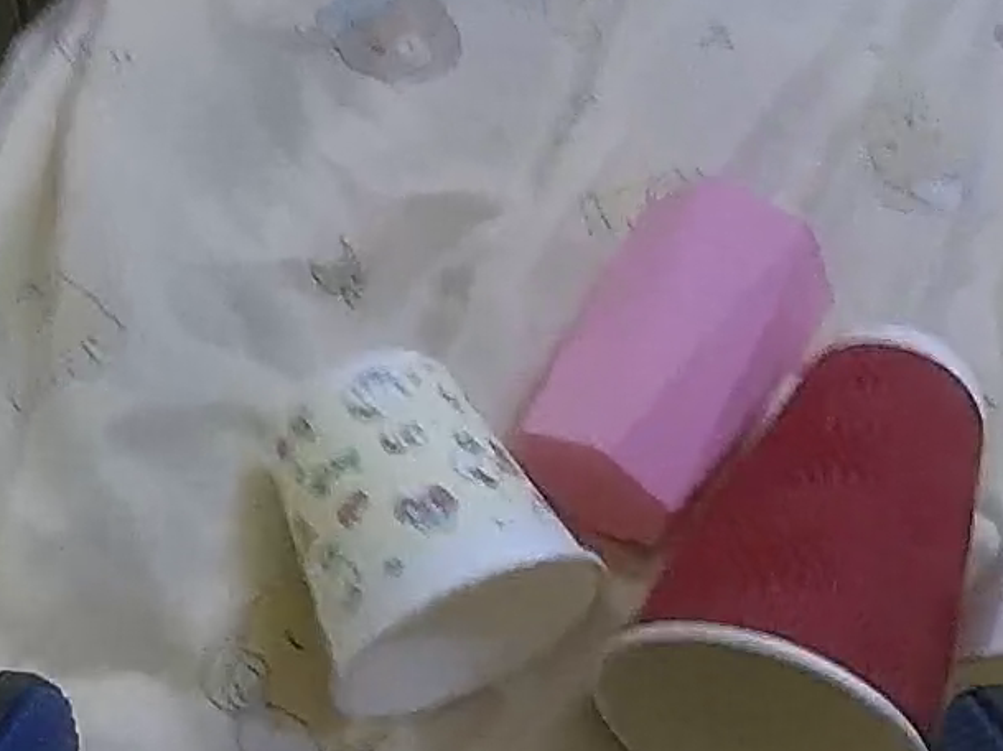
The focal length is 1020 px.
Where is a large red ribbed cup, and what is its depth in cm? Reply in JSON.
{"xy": [784, 666], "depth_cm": 19.6}
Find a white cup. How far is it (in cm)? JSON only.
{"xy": [445, 570], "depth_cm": 20.9}
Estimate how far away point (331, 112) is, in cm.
31.2
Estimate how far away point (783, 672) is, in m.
0.197
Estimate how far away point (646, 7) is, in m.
0.409
